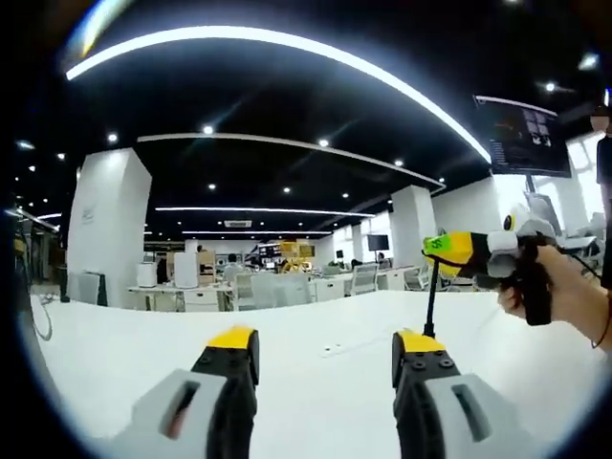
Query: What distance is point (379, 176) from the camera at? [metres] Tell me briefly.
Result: Somewhere near 4.38 m.
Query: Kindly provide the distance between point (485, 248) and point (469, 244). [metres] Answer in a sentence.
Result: My estimate is 0.02 m.
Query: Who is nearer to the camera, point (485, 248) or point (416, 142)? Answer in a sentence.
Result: Point (485, 248) is closer to the camera.
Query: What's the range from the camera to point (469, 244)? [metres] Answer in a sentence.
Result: It's roughly 0.16 m from the lens.
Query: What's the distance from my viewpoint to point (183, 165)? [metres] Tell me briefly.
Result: 3.09 m, roughly.
